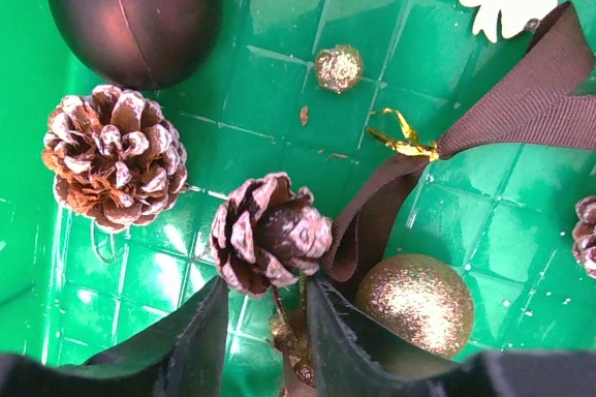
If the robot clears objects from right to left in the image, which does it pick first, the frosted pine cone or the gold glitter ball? the gold glitter ball
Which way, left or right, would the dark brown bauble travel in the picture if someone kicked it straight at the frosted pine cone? right
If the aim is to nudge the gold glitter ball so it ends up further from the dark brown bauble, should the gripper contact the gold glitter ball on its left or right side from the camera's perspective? left
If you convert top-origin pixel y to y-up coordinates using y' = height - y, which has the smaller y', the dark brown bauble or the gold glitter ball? the gold glitter ball
